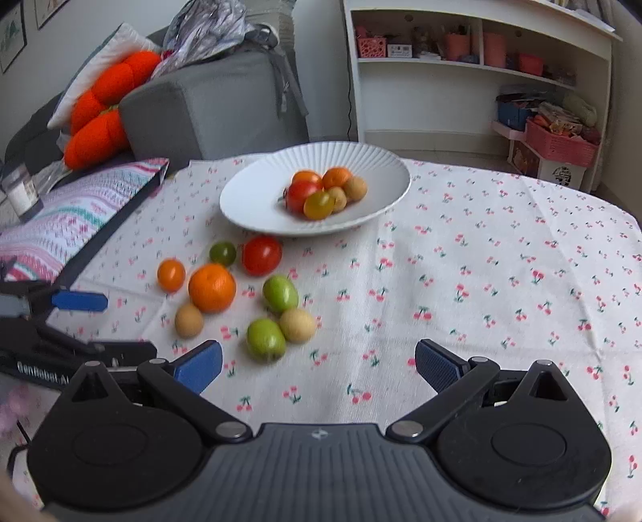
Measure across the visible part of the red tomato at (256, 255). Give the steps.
Real span ≈ 3.6 cm
Edges: (242, 255), (281, 255)
Span in pixels = 281 - 242 = 39 px
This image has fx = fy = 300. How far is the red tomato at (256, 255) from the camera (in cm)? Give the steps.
Distance = focal length × real span / span in pixels = 300 × 3.6 / 39 = 27.7 cm
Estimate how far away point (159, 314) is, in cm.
25.4
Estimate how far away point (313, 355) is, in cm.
20.7
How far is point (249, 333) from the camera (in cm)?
20.4
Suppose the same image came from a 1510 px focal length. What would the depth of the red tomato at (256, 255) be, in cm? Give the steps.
Distance = focal length × real span / span in pixels = 1510 × 3.6 / 39 = 139.4 cm
